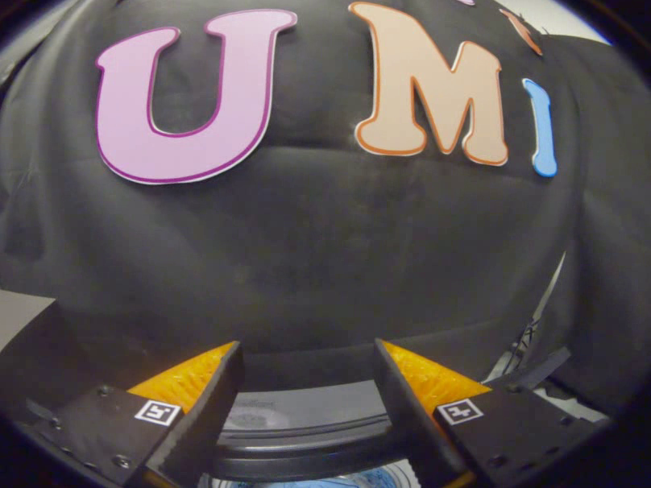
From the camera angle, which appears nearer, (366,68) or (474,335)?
(366,68)

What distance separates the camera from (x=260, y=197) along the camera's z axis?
285 millimetres

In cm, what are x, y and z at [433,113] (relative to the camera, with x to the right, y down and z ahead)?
(13.9, -19.1, 27.9)

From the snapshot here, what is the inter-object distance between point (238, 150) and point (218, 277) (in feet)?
0.574

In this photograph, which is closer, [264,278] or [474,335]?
[264,278]

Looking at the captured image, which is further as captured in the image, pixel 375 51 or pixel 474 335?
pixel 474 335

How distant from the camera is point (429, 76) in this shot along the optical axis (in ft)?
0.850

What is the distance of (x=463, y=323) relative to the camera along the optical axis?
1.415 ft

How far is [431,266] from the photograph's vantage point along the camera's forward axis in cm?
36.7

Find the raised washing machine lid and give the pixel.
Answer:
(309, 428)

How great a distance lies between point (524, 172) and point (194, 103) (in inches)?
19.99

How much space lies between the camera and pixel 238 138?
0.250 metres

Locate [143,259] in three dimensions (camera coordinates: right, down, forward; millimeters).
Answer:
(-231, 23, 278)

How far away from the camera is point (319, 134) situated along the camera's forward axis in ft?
0.889

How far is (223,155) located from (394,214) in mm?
218

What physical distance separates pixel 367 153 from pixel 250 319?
0.287 metres

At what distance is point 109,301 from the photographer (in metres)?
0.283

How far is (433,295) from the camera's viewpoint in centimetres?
38.9
